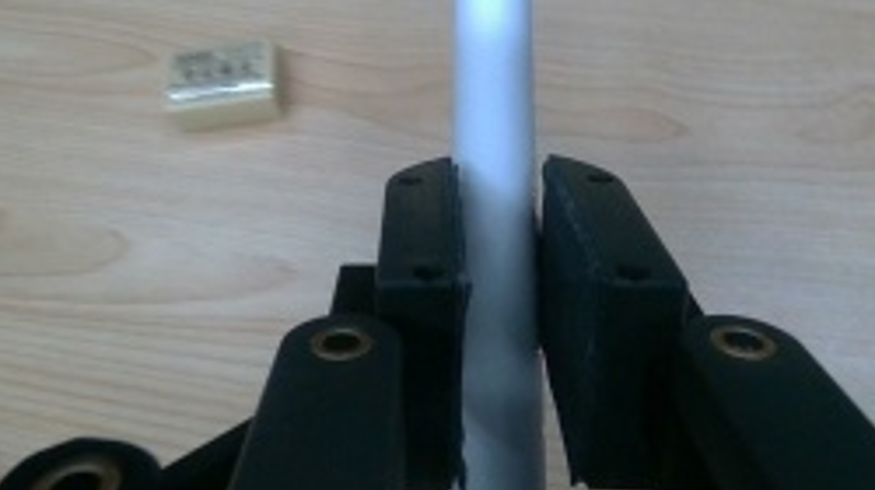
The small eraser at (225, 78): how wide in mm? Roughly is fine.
23 mm
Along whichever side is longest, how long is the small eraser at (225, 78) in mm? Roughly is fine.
34 mm
